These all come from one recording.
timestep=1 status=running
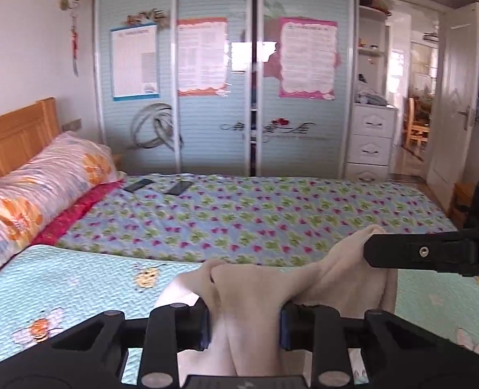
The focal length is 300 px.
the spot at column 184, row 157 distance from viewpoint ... 2.5 metres
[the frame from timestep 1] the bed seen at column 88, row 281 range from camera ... 0.8 metres
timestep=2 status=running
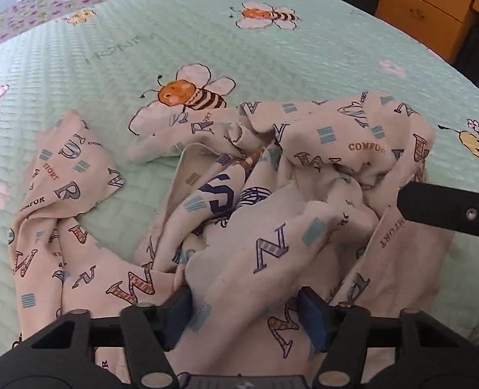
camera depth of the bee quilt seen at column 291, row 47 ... 0.4 metres
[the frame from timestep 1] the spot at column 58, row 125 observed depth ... 1.6 metres
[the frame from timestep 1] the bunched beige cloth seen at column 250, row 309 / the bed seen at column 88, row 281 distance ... 0.9 metres
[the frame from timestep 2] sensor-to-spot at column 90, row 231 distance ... 0.2 metres
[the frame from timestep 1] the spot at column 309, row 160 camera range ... 2.4 metres
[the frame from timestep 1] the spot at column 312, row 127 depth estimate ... 2.3 metres
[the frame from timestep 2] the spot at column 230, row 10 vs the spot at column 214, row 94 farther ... the spot at column 230, row 10
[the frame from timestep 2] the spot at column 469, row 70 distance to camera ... 0.9 metres
